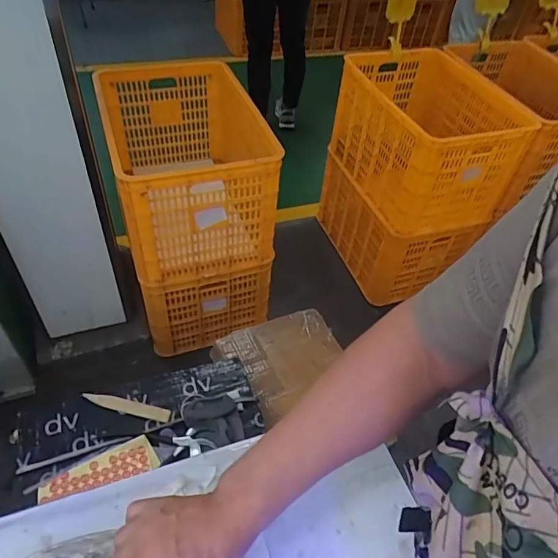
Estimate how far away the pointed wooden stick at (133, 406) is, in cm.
77.9
